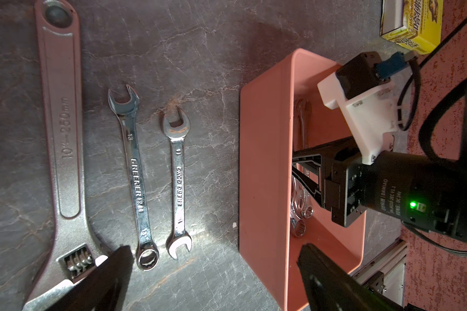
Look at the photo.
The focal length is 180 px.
1. Gripper-frame vertical error to the large adjustable wrench at column 78, row 253, in centimeters?
down 4.5 cm
2. Could you estimate how far the large adjustable wrench at column 78, row 253 is from the camera, in centimeters?
14.4 cm
3. left or right of the jaws: the smaller double open-end wrench at column 179, row 238
left
4. How far forward must the end effector still travel before its fingertips come level with the smaller double open-end wrench at column 179, row 238, in centimeters?
7.0 cm
